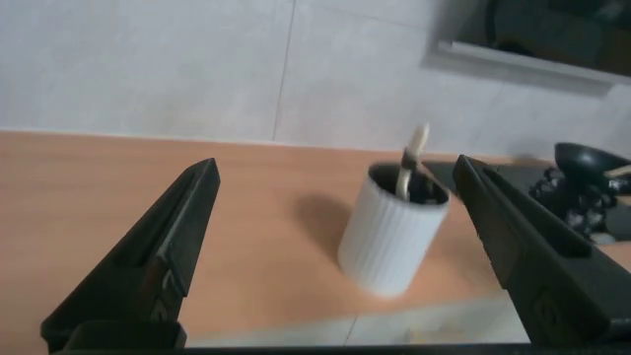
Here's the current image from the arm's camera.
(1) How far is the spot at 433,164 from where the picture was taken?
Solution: Depth: 1.110 meters.
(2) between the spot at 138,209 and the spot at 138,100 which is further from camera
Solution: The farther one is the spot at 138,100.
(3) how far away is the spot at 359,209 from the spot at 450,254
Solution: Around 0.325 meters, point to point.
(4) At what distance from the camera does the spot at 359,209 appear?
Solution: Its depth is about 0.518 meters.
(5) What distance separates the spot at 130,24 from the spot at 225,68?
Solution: Around 0.226 meters.
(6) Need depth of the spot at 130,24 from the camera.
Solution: Roughly 0.724 meters from the viewpoint.
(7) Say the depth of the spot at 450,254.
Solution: The spot at 450,254 sits about 0.713 meters away.
